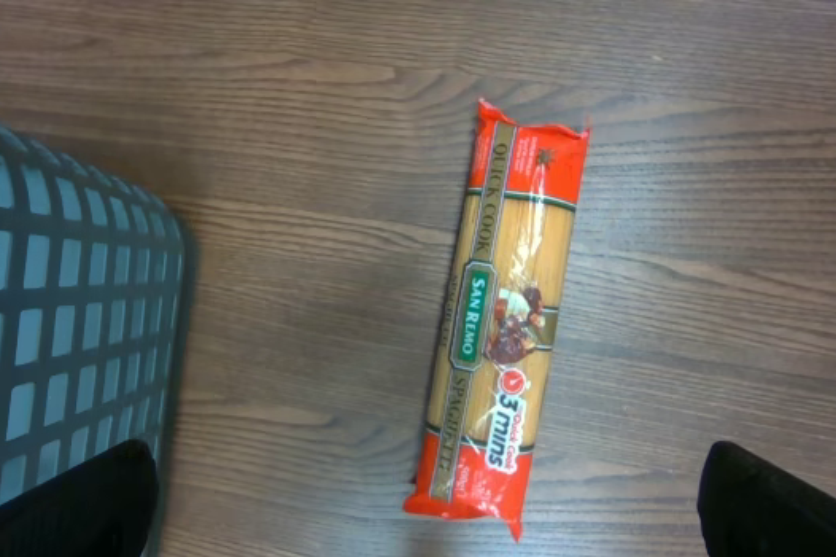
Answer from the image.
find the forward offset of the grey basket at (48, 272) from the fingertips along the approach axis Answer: about 15.5 cm
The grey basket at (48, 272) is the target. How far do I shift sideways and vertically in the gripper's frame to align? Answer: left: 18.1 cm / down: 3.1 cm
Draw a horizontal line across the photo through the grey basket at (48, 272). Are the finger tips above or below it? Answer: below
